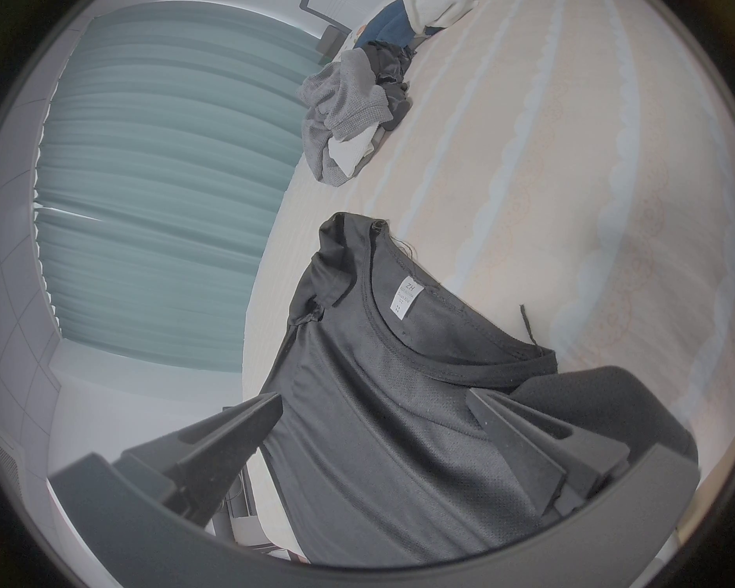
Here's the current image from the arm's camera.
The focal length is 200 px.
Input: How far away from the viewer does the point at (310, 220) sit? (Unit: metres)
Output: 0.442 m
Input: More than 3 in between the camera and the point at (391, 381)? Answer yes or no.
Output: yes
